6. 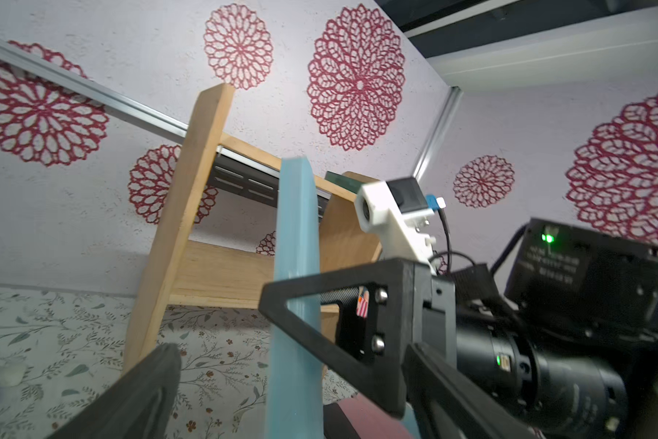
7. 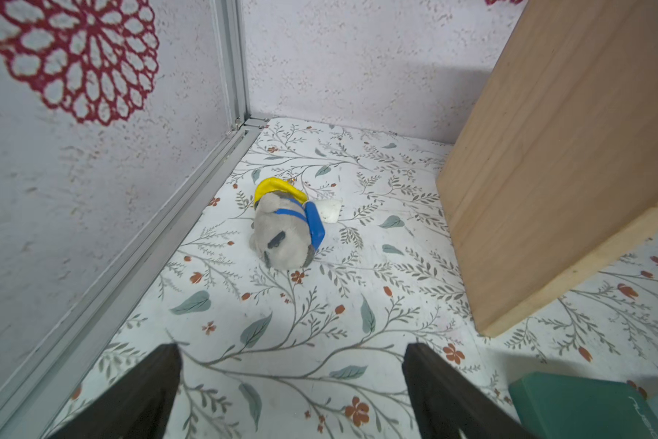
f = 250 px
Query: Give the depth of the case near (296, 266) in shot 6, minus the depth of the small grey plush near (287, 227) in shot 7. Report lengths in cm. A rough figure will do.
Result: -8 centimeters
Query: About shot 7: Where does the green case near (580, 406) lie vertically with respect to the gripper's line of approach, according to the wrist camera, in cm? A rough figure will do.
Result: 9 centimeters down
